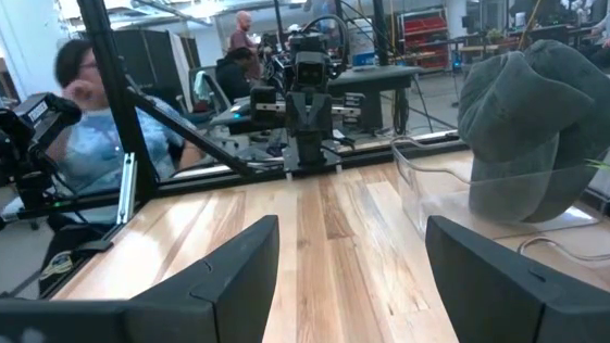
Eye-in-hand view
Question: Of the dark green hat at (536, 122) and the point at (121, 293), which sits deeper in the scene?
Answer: the point at (121, 293)

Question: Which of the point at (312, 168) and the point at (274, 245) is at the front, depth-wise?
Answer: the point at (274, 245)

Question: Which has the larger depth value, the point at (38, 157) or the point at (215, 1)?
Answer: the point at (215, 1)

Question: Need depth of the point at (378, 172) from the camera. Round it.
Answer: ~0.72 meters

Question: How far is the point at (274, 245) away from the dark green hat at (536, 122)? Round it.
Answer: ~0.38 meters

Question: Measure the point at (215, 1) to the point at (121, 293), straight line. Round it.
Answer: ~4.33 meters

